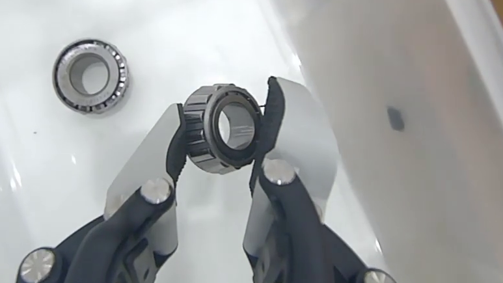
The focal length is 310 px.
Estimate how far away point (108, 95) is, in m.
0.155
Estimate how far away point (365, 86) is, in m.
0.122
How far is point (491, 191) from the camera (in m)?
0.081
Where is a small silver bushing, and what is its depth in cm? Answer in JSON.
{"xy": [82, 54], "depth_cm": 15.6}
